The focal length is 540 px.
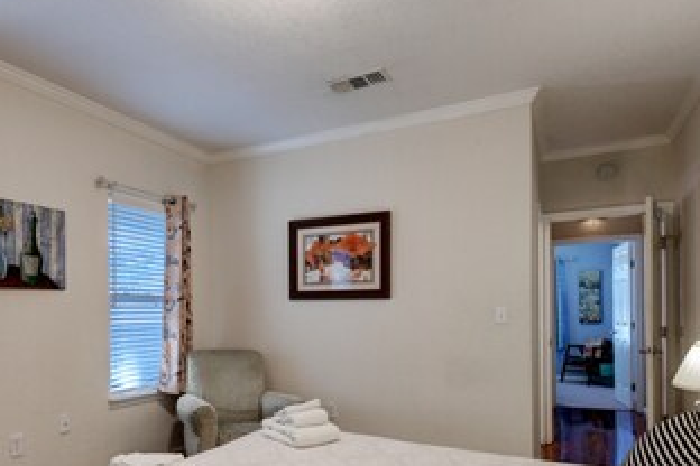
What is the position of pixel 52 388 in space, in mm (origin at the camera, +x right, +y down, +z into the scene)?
(-1770, 918, 2835)

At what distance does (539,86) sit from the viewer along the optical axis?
359 cm

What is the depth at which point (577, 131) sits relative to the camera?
14.7 ft

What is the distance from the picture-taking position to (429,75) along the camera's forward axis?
3.33m

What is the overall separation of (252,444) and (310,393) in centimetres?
175

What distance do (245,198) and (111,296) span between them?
142cm

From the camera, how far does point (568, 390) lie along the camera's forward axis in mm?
7913

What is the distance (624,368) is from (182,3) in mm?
6323

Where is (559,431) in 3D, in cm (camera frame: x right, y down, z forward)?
(199, 199, 551)

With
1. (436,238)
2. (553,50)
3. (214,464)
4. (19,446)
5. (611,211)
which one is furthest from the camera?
(611,211)

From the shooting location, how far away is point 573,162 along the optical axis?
502 centimetres

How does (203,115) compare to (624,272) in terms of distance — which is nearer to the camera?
(203,115)

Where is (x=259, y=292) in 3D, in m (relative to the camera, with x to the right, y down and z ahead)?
(-0.75, 0.49, 4.19)

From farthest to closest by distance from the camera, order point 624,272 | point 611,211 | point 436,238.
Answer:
point 624,272 > point 611,211 > point 436,238

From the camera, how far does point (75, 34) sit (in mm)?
2574

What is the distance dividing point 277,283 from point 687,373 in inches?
101

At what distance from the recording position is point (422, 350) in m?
3.68

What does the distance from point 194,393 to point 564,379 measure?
22.1ft

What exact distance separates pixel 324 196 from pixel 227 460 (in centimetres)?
247

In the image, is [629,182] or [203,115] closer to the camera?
[203,115]

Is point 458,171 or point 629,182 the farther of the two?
point 629,182

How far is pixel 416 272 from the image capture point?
3776 mm

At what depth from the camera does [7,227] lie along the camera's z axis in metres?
2.70
